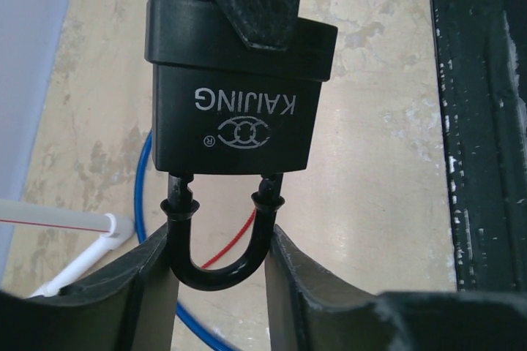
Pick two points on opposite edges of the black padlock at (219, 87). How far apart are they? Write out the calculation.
Actual size ≈ 5.0 cm
Edges: (153, 86), (320, 89)
Apparent size = √((320 - 153)² + (89 - 86)²) = 167 px
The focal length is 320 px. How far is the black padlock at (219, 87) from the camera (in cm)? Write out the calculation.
Distance = focal length · actual size / apparent size = 320 · 5.0 / 167 = 9.6 cm
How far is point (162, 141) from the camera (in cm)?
9.0
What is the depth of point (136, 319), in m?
0.069
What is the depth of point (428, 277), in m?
0.307
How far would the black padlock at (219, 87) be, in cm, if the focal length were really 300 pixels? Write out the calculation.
Distance = focal length · actual size / apparent size = 300 · 5.0 / 167 = 9.0 cm
